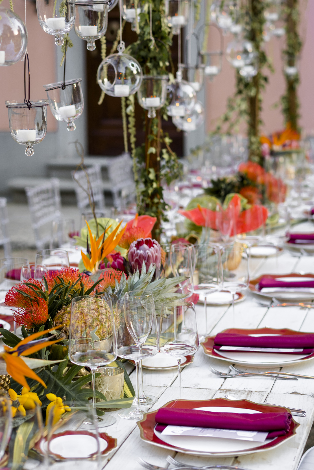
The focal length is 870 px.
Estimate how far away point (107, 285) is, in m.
1.82
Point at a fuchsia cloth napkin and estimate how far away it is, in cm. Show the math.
Pixel: (225, 420)
Edge pixels: (155, 417), (289, 424)
Apparent size = √((289 - 155)² + (424 - 417)²) = 134 px
True size ≈ 23.9 cm
Distance = focal length × true size / apparent size = 870 × 23.9 / 134 = 155.2 cm
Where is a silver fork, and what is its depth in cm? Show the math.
Pixel: (249, 375)
Edge pixels: (209, 369), (297, 379)
Apparent size = √((297 - 209)² + (379 - 369)²) = 89 px
True size ≈ 18.4 cm
Distance = focal length × true size / apparent size = 870 × 18.4 / 89 = 179.9 cm
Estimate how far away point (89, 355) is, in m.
1.55
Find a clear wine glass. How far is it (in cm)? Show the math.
Pixel: (92, 339)
Edge pixels: (88, 295), (101, 426)
Apparent size = √((101 - 88)² + (426 - 295)²) = 132 px
True size ≈ 23.7 cm
Distance = focal length × true size / apparent size = 870 × 23.7 / 132 = 156.2 cm
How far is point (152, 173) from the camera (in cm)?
256.8
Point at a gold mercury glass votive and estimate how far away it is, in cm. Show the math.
Pixel: (110, 382)
Edge pixels: (108, 367), (113, 399)
Apparent size = √((113 - 108)² + (399 - 367)²) = 32 px
True size ≈ 6.4 cm
Distance = focal length × true size / apparent size = 870 × 6.4 / 32 = 174.0 cm
